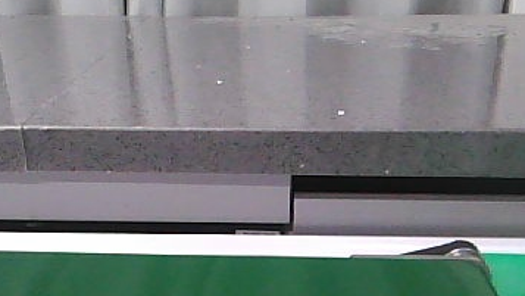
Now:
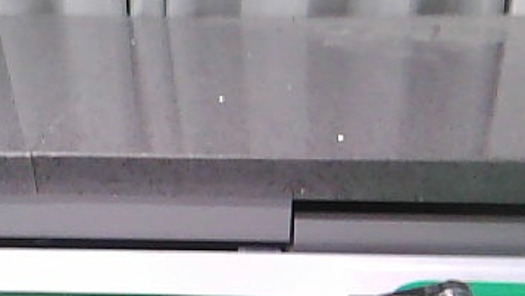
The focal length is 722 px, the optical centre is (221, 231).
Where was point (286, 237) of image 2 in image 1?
[285, 219]
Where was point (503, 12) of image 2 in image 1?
[502, 12]
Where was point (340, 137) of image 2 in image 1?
[340, 113]
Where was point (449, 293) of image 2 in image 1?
[457, 252]
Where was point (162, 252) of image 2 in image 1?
[157, 233]
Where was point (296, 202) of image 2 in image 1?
[295, 178]
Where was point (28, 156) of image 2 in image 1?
[19, 129]
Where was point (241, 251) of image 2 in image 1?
[239, 233]
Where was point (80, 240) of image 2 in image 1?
[72, 221]
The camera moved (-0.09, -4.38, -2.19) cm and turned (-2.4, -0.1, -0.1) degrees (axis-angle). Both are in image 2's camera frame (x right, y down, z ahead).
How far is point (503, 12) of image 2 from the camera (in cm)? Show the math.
Match in image 1: (502, 12)
Lens distortion: small
With the camera's turn undone = (502, 12) rotated by (2.4, 0.1, 0.1) degrees = (508, -21)
Parallax in y = -21 − 12 = -33 px
Pixels from centre = -21 − 231 = -252 px
Depth = (focal length × move down − pixels from centre × move ahead) ÷ parallax = (722 × (-4.38) − (-252) × (-2.19)) ÷ (-33) = (-3162.36 − 551.88) ÷ (-33) = -3714.24 ÷ (-33) = 112.6 cm
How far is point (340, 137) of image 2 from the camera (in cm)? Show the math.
Match in image 1: (340, 113)
Lens distortion: small
With the camera's turn undone = (340, 113) rotated by (2.4, 0.1, 0.1) degrees = (342, 82)
Parallax in y = 82 − 137 = -55 px
Pixels from centre = 82 − 231 = -149 px
Depth = (focal length × move down − pixels from centre × move ahead) ÷ parallax = (722 × (-4.38) − (-149) × (-2.19)) ÷ (-55) = (-3162.36 − 326.31) ÷ (-55) = -3488.67 ÷ (-55) = 63.4 cm
